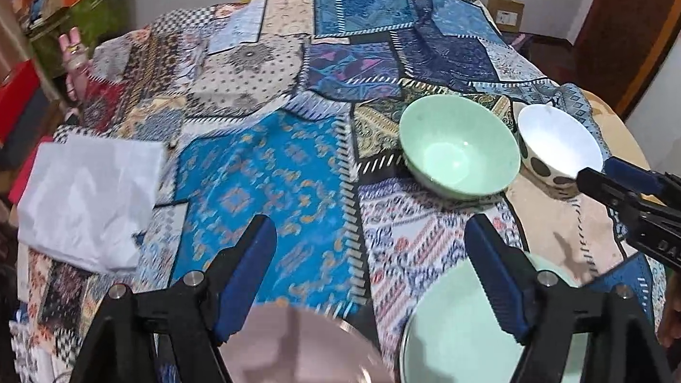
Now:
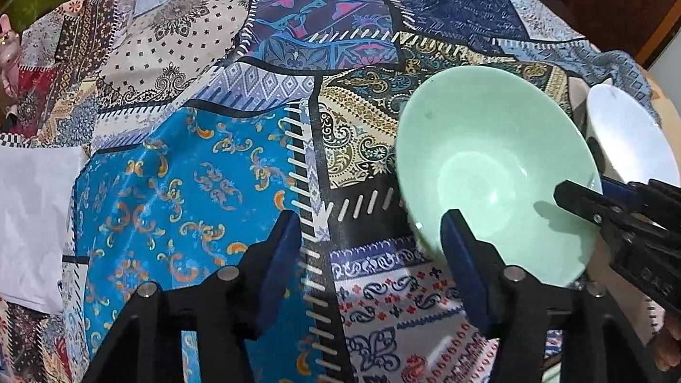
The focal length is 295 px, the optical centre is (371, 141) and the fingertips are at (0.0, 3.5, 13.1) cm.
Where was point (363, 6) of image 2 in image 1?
[380, 62]
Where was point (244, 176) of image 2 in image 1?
[311, 149]
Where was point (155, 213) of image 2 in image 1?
[257, 164]
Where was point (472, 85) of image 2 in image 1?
[443, 104]
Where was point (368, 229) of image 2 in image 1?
[380, 175]
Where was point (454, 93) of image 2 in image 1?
[433, 107]
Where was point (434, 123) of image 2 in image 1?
[421, 122]
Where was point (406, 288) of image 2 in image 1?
[398, 203]
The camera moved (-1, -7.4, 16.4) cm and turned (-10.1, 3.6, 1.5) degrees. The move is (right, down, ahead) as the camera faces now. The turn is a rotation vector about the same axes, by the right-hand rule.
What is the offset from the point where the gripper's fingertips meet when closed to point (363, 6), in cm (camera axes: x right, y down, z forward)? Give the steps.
Same point in image 1: (380, 62)
Lens distortion: small
With the camera's turn undone = (380, 62) rotated by (10.1, -3.6, -1.5) degrees = (358, 3)
Shift in x = 358 - 363 = -5 px, too small to triangulate
Depth: about 30.0 cm
Right of the camera: about -0.9 cm
Down from the camera: about -14.8 cm
From the fingertips = (right, down, depth) - fingertips = (-0.9, -14.8, 30.0) - (0.0, 3.5, 13.1) = (-0.9, -18.3, 16.9) cm
Between the fingers? no
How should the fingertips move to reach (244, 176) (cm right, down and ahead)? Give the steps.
Same point in image 1: (311, 149)
Lens distortion: small
With the camera's turn undone = (311, 149) rotated by (10.1, -3.6, -1.5) degrees = (290, 98)
Shift in y = 98 - 176 = -78 px
Pixels from centre = 98 - 141 = -43 px
Depth = (focal length * move down - pixels from centre * move ahead) / shift = (295 * (-7.4) - (-43) * 16.4) / (-78) = (-2183 - (-705.2)) / (-78) = -1477.8 / (-78) = 18.9 cm
Right of the camera: about -8.8 cm
Down from the camera: about 2.4 cm
From the fingertips = (right, down, depth) - fingertips = (-8.8, 2.4, 18.9) - (0.0, 3.5, 13.1) = (-8.8, -1.1, 5.8) cm
Between the fingers? no
